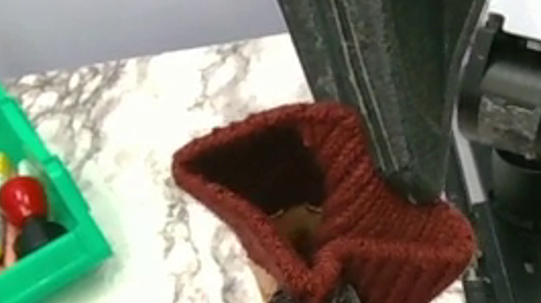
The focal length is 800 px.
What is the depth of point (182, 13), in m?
0.78
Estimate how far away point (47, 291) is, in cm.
54.1
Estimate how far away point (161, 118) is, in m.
0.69
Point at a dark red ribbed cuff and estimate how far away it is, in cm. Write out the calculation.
Position in the image: (332, 190)
Opposite edges: (269, 276), (373, 168)
Span in pixels = √((373 - 269)² + (276 - 168)²) = 150 px
Real span ≈ 2.7 cm
Depth = focal length × real span / span in pixels = 800 × 2.7 / 150 = 14.4 cm
